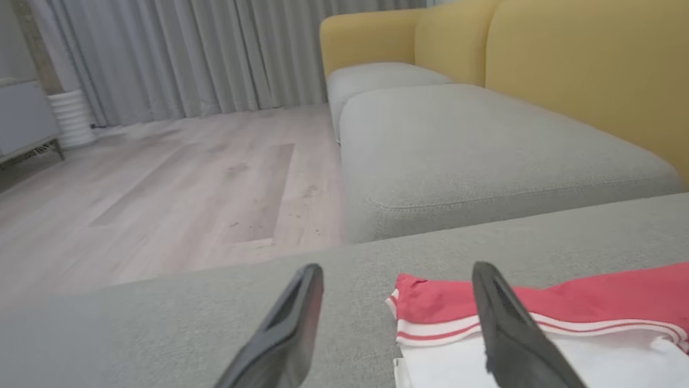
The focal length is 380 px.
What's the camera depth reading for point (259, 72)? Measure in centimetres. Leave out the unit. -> 338.5
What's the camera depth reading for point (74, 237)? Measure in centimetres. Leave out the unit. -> 143.5
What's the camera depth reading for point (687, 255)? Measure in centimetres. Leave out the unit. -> 26.4
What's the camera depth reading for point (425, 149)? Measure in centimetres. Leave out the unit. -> 68.3
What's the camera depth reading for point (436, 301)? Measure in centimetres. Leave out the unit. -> 23.2
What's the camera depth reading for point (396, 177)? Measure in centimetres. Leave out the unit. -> 61.2
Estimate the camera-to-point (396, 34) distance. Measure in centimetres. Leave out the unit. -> 251.6
